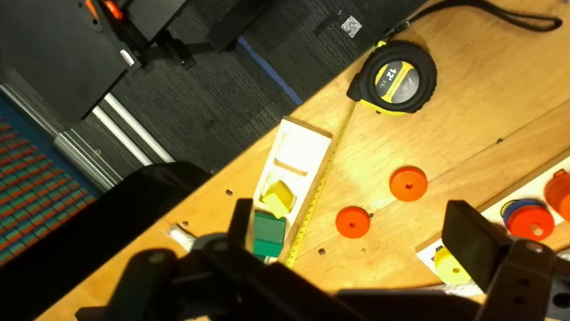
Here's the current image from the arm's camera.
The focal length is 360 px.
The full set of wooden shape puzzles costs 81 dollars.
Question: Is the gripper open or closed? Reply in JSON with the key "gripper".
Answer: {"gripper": "open"}

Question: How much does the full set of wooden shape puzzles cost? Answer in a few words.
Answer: 81 dollars

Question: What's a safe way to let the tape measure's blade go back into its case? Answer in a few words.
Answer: Slowly, keeping fingers clear

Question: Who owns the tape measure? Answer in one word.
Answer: Unknown

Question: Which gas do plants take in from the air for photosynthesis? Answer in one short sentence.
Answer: Plants take in carbon dioxide.

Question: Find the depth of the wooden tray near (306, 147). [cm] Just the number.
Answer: 37.7

